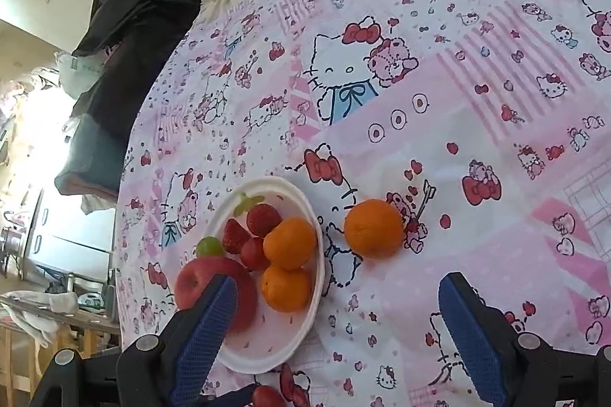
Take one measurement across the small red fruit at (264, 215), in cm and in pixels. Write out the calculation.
Real size ~ 3.3 cm
Edges: (249, 231), (273, 207)
Size in pixels = sqrt((273 - 249)**2 + (231 - 207)**2) = 34 px
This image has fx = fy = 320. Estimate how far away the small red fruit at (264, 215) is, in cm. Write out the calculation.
Distance from the camera = focal length * real size / size in pixels = 320 * 3.3 / 34 = 31.1 cm
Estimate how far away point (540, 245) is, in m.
0.156
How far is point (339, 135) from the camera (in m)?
0.283
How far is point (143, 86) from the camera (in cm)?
76.1
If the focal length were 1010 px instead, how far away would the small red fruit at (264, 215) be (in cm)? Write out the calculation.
Distance from the camera = focal length * real size / size in pixels = 1010 * 3.3 / 34 = 98.0 cm
